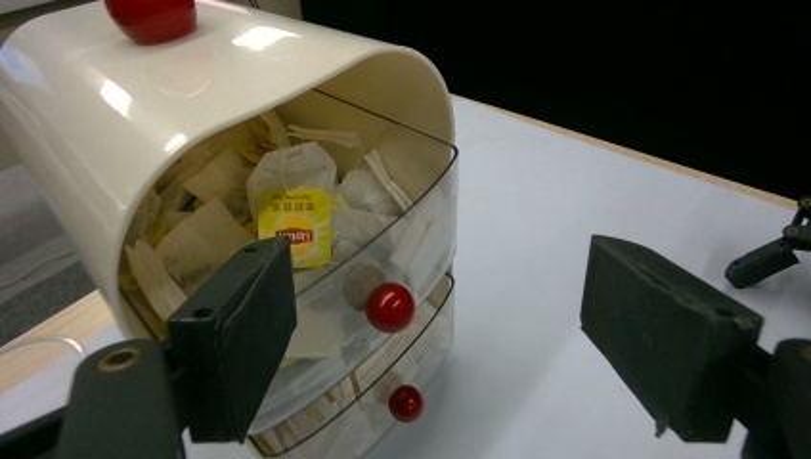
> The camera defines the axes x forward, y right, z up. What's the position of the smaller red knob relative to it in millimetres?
199, 0, -84
